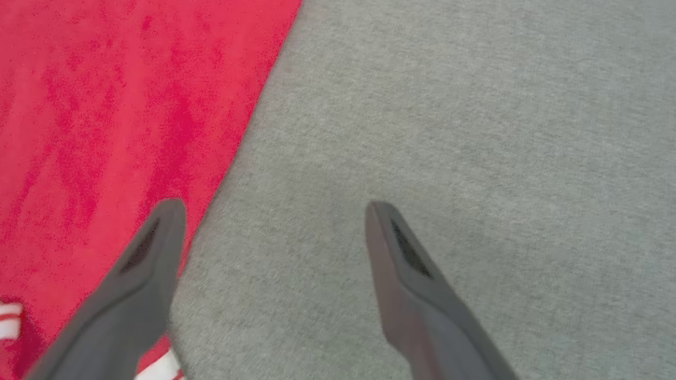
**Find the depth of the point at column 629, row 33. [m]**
0.286 m

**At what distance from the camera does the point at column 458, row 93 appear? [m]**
0.256 m

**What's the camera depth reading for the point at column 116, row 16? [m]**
0.245 m

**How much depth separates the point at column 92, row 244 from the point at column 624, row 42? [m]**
0.071 m

